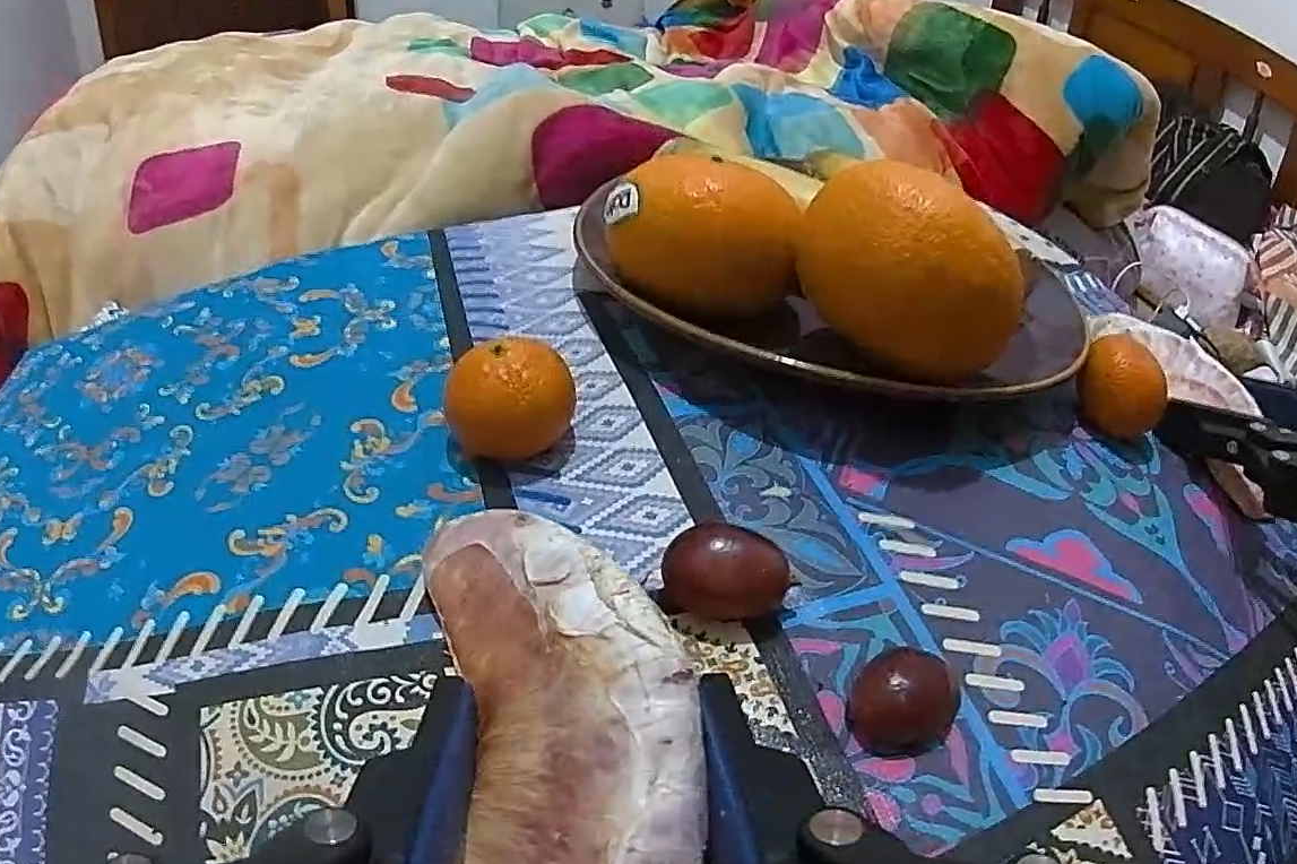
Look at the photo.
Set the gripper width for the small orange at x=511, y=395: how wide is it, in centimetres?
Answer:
3.3 cm.
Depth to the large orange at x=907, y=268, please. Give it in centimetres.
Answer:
14.8 cm.
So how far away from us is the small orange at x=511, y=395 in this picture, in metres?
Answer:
0.166 m.
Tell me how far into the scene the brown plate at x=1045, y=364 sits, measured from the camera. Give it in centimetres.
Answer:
18.6 cm.
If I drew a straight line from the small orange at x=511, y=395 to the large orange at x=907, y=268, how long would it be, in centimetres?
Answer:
10.2 cm.
